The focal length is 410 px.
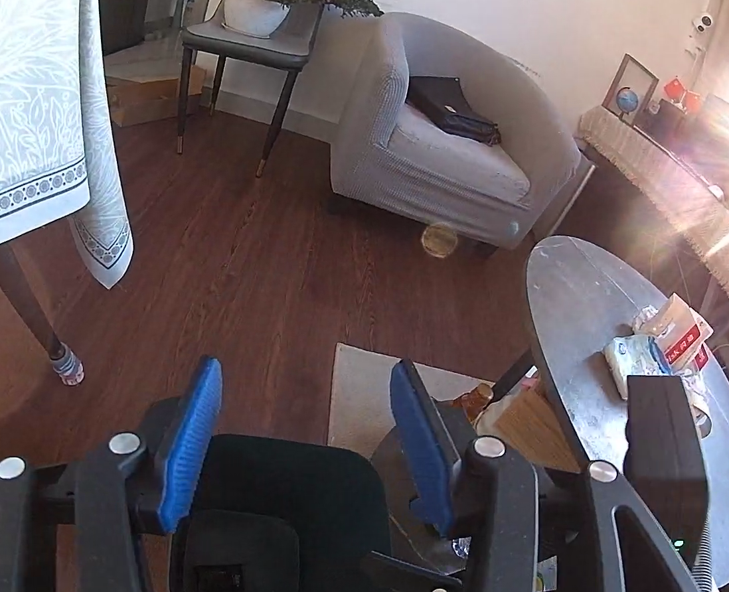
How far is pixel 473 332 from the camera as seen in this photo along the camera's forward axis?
3.752ft

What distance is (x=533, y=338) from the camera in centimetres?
31.1

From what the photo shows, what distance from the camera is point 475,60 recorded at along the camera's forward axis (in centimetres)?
133.7

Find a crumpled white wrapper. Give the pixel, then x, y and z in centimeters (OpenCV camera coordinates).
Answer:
(631, 358), at (24.4, 6.0, 31.1)

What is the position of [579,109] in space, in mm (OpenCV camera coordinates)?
(1024, -815, 1545)

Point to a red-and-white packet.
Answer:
(684, 338)

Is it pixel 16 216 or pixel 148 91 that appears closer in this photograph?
pixel 16 216

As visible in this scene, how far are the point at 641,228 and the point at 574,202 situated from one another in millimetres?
434

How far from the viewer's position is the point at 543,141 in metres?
1.150

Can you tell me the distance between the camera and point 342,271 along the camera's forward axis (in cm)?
111.3

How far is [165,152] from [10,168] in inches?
44.36

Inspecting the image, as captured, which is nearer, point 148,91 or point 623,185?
point 148,91

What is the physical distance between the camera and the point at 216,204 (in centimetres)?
111.4

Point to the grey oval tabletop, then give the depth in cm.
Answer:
(574, 300), 38.1 cm

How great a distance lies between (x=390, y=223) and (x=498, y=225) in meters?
0.373

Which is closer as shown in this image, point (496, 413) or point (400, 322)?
point (496, 413)

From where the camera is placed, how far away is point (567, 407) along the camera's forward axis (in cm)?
26.3

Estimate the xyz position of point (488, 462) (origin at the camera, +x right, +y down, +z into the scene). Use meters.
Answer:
(0.027, 0.036, 0.079)

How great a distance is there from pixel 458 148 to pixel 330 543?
104.0 cm

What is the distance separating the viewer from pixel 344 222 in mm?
1292
